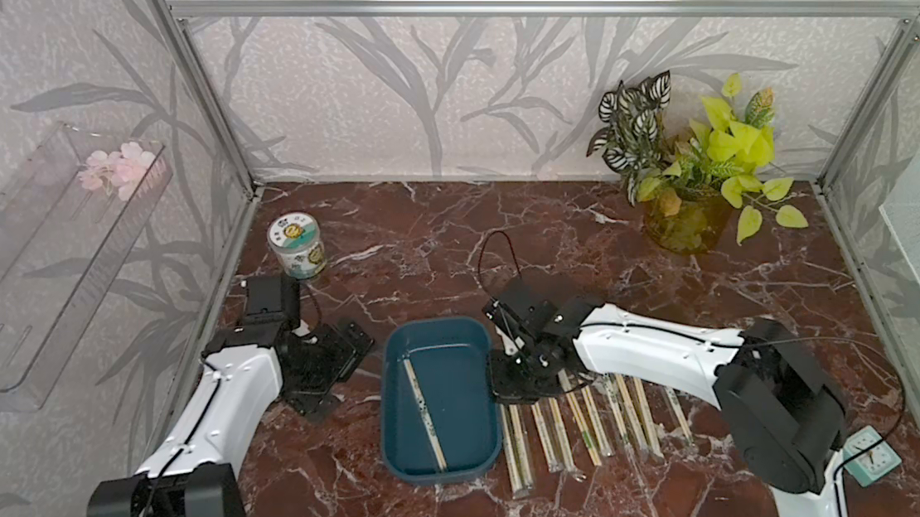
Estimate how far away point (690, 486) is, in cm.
85.6
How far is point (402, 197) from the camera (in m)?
1.203
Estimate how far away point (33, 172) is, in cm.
72.1
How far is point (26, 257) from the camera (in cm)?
71.8
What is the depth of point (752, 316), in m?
1.030
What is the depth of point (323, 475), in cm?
86.5
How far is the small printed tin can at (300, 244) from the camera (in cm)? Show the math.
Edges: (284, 212), (316, 275)
True size ≈ 12.2 cm
Apparent size = √((316 - 284)² + (275 - 212)²) = 71 px
Focal length ≈ 610 px
Distance = focal length × true size / apparent size = 610 × 12.2 / 71 = 104.8 cm
